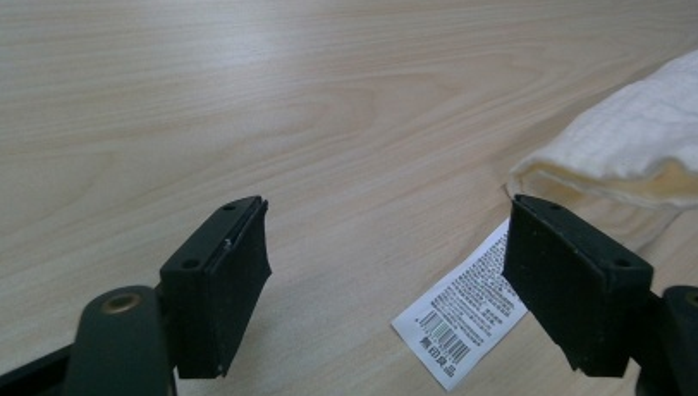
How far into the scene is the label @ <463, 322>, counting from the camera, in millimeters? About 135 millimeters
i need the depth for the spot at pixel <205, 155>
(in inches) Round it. About 6 inches
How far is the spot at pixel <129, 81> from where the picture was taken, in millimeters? About 170 millimeters
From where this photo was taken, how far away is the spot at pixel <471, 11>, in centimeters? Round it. About 28 centimeters
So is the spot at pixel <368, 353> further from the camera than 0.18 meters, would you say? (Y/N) N
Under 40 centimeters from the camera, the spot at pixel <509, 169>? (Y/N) Y
